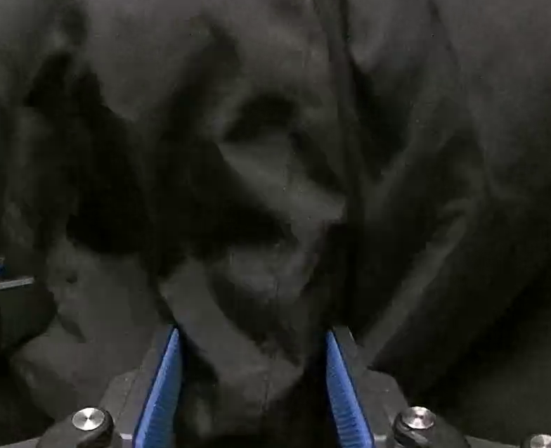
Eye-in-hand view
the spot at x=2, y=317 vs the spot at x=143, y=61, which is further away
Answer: The spot at x=2, y=317.
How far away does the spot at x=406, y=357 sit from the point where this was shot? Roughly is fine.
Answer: Looks like 0.11 m.
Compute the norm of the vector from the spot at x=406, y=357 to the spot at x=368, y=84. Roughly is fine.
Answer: Around 0.07 m.
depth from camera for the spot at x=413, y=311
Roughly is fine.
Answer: The depth is 0.11 m.
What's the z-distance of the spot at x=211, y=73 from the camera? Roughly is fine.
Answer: Roughly 0.10 m from the viewpoint.
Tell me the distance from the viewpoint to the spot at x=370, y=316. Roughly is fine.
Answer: The depth is 0.11 m.
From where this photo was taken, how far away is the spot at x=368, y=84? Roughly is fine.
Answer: It's roughly 0.11 m from the lens.
